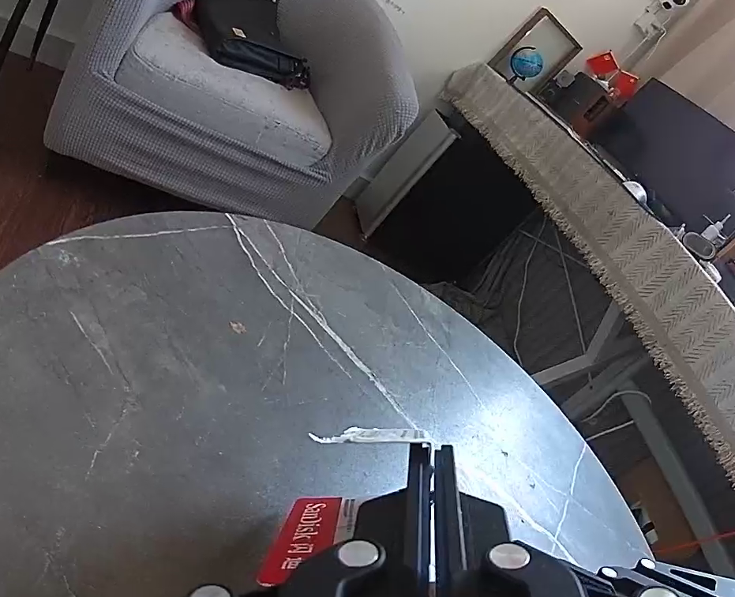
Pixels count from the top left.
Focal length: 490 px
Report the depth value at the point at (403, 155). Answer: 63.0 inches
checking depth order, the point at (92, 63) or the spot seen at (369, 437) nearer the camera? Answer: the spot seen at (369, 437)
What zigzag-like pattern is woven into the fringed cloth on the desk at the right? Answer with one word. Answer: Herringbone
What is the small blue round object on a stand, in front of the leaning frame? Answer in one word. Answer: Globe
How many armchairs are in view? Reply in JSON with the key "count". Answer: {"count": 1}
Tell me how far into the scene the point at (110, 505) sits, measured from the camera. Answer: 5.2 inches
